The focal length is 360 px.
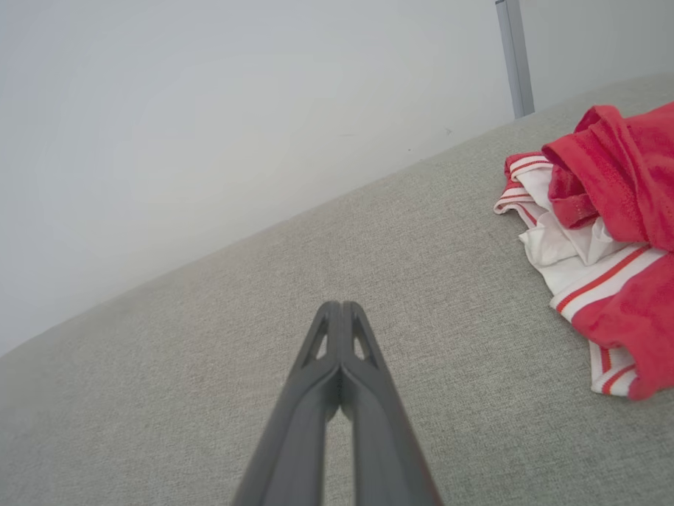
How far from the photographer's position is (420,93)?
20.87 inches

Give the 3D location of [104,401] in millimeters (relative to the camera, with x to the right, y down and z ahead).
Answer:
(-190, 122, 295)

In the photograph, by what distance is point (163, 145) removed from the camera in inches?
19.56

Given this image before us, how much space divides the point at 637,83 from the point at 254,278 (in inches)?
16.82

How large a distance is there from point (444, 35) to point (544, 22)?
0.580 feet

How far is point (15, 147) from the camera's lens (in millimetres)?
459

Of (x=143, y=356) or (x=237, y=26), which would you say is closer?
(x=143, y=356)

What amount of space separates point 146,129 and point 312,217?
0.916ft

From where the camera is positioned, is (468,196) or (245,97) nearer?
(468,196)

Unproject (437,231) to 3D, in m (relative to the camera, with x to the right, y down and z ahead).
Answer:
(0.075, -0.016, 0.275)

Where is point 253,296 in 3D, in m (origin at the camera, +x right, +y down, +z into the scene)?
(-0.072, 0.038, 0.315)

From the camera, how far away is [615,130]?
0.19m

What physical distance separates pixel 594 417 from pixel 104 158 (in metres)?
0.58

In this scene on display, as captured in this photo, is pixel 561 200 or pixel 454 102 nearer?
pixel 561 200

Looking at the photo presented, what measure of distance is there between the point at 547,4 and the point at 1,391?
2.974 ft

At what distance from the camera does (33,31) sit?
397 millimetres

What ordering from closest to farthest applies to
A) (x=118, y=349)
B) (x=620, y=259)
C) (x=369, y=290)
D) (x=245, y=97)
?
(x=620, y=259)
(x=369, y=290)
(x=118, y=349)
(x=245, y=97)

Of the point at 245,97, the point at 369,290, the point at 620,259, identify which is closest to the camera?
the point at 620,259

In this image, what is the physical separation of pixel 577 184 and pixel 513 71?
43.5cm

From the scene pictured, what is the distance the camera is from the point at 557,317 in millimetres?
186

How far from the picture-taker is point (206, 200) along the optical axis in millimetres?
539

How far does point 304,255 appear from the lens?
330mm

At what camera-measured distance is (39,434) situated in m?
0.31
